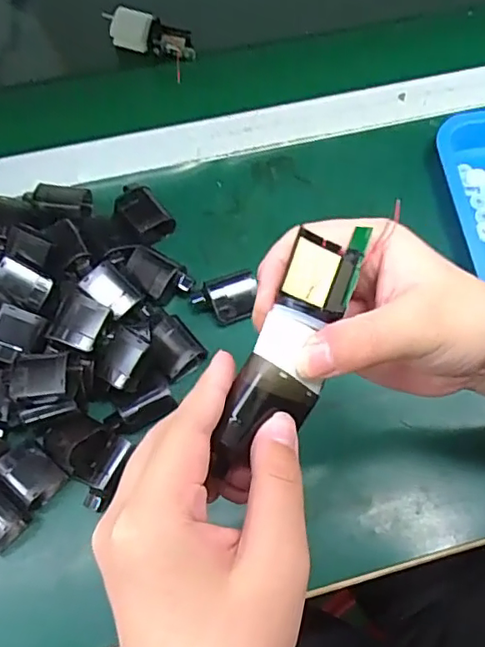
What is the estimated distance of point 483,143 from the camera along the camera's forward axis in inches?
21.61

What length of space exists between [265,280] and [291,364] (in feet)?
0.14

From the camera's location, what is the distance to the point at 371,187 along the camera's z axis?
0.55m

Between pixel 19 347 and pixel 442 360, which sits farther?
pixel 19 347

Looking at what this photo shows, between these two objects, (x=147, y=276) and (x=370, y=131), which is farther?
(x=370, y=131)

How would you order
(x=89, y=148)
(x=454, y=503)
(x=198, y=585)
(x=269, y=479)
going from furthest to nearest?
(x=89, y=148) > (x=454, y=503) > (x=269, y=479) > (x=198, y=585)

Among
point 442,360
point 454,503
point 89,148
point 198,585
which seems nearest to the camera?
point 198,585

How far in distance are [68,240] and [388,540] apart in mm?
363

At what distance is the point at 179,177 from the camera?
0.55 meters

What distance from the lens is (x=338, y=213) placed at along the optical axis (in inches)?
21.48

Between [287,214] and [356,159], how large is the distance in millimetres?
94

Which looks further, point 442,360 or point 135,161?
point 135,161

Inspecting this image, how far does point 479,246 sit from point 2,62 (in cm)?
98.1

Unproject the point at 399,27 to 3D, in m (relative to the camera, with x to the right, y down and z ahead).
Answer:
(0.168, -0.307, 0.627)

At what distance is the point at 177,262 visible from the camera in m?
0.51

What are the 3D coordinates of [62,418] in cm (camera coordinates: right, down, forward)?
(-13.3, 7.3, 43.4)

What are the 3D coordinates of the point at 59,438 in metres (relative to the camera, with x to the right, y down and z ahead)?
(-0.141, 0.091, 0.450)

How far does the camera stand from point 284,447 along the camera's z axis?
0.23 m

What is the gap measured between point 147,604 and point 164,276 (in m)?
0.35

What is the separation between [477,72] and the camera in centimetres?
59.4

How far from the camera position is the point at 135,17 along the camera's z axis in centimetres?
61.5

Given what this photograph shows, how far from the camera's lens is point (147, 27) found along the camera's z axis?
0.62 metres

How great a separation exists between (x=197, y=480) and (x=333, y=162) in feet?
1.38
